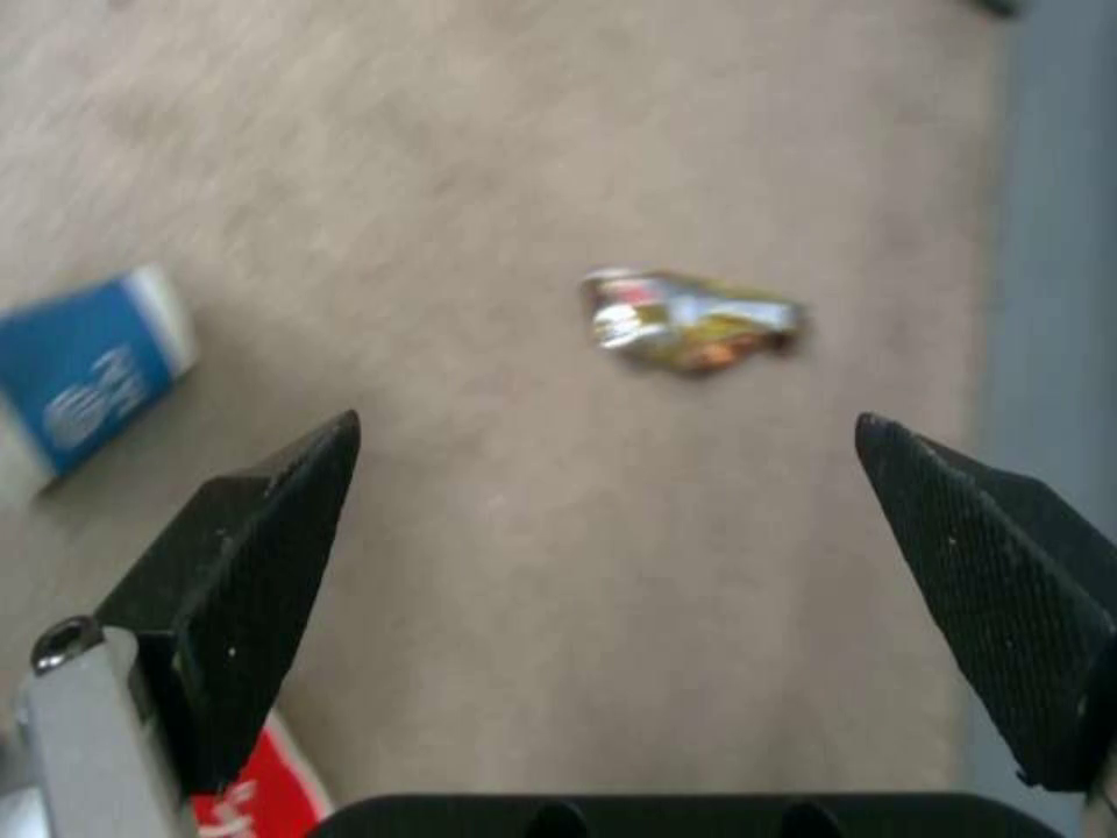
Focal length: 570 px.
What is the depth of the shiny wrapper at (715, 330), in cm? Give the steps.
Physical size ≈ 19.1 cm
Edges: (586, 300), (786, 347)
Size in the image = sqrt((786 - 586)^2 + (347 - 300)^2) = 205 px
Depth = focal length * physical size / size in the image = 570 * 19.1 / 205 = 53.1 cm
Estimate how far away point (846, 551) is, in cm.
47.8
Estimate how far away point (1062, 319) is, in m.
0.455
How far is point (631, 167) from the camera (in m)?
0.571
